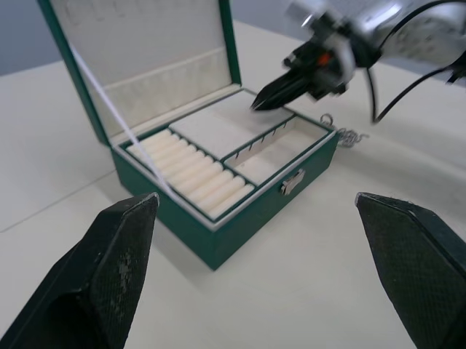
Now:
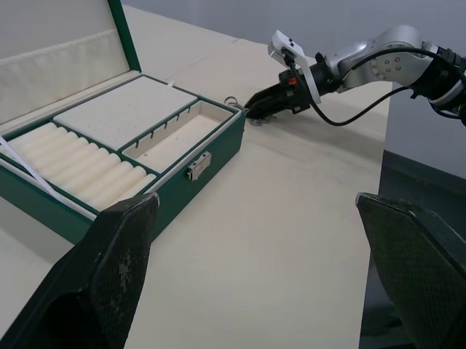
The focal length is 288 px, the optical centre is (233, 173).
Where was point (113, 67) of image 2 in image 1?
[218, 81]
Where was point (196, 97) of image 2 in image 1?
[292, 113]
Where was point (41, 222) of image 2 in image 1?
hidden
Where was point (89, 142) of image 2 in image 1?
[197, 149]
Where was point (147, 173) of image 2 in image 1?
[246, 183]
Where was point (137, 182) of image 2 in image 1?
[236, 190]
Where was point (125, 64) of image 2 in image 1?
[228, 78]
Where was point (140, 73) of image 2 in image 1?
[240, 86]
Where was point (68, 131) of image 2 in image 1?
[180, 138]
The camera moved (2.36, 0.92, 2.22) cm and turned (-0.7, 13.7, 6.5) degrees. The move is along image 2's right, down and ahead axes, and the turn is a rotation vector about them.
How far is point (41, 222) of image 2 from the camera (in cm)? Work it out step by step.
Match in image 1: hidden, so can't triangulate
Depth by eye ≈ 26.8 cm
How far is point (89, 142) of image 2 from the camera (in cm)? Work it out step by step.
Match in image 1: (197, 149)
Lens distortion: small
Corrected for the turn = (197, 149) rotated by (0.7, -13.7, -6.5) degrees = (121, 152)
Parallax in x = 121 − 89 = 32 px
Pixels from centre = 121 − 233 = -112 px
Depth = (focal length × move right − pixels from centre × move ahead) ÷ parallax = (288 × 2.36 − (-112) × 2.22) ÷ 32 = (679.68 − (-248.64)) ÷ 32 = 928.32 ÷ 32 = 29.0 cm
